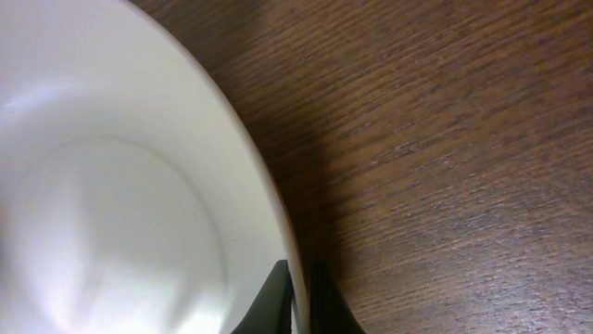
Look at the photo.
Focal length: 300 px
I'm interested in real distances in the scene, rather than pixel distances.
d(point x=152, y=62, point x=92, y=86) - 3 cm
nearest pick (point x=152, y=62, point x=530, y=88) - Point x=530, y=88
range to point x=359, y=217 - 11 cm
camera-to-point x=92, y=86 distance - 12 cm
